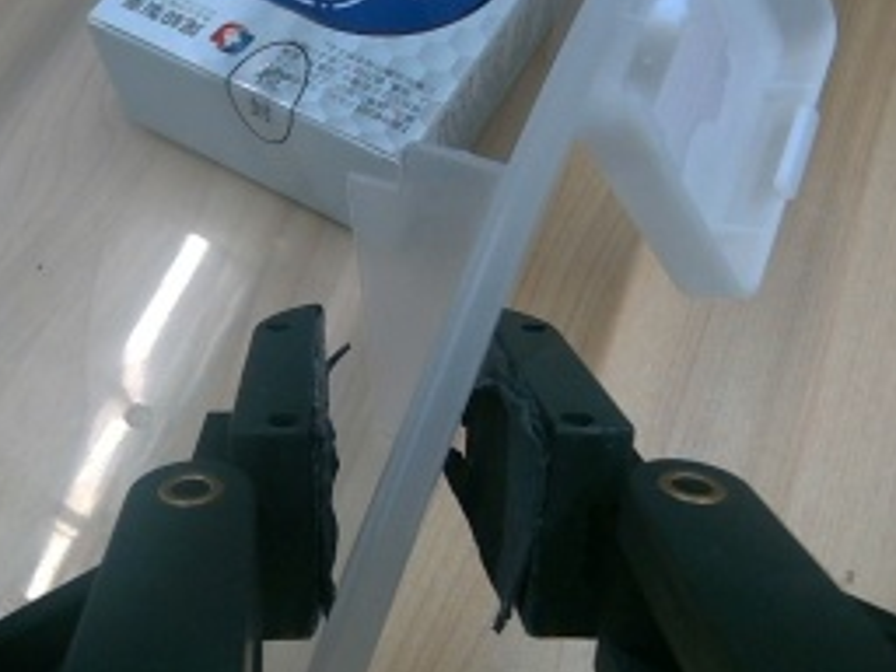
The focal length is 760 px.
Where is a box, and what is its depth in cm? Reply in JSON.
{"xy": [295, 68], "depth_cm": 16.9}
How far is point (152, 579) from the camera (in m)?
0.064
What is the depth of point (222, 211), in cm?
20.2
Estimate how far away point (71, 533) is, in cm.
17.2
